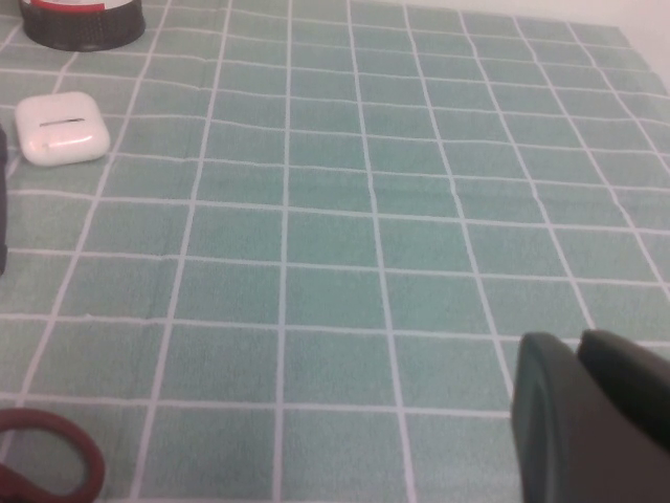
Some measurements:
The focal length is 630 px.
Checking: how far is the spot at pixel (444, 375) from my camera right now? The camera is 0.304 metres from the spot at pixel (444, 375).
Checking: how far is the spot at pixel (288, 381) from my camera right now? The camera is 0.291 metres from the spot at pixel (288, 381).
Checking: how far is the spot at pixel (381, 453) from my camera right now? The camera is 0.269 metres from the spot at pixel (381, 453).
